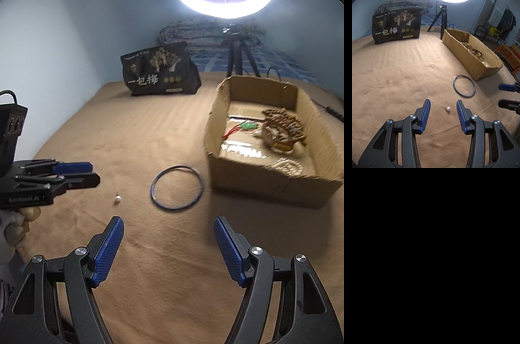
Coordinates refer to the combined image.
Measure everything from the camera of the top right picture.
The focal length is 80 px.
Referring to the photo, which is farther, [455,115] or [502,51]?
[502,51]

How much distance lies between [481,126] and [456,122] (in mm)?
102

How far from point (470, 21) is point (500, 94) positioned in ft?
7.113

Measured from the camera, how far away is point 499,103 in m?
0.112

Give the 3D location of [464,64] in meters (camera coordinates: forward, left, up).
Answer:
(0.247, -0.095, 0.066)

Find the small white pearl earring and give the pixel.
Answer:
(448,108)

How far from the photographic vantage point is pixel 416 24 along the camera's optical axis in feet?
0.893

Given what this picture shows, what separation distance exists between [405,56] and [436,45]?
0.144m

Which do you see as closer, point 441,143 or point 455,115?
point 441,143

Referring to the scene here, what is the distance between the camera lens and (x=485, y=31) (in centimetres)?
157.2

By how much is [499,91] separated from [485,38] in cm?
246.8

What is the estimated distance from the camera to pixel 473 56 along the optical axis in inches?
7.64

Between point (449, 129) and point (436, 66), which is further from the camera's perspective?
point (436, 66)

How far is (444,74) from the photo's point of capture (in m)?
0.221

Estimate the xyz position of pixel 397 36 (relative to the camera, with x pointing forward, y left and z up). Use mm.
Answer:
(285, 179, 210)

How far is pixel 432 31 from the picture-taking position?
1.378 ft

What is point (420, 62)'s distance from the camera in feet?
0.766

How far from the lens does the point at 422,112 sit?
89 millimetres
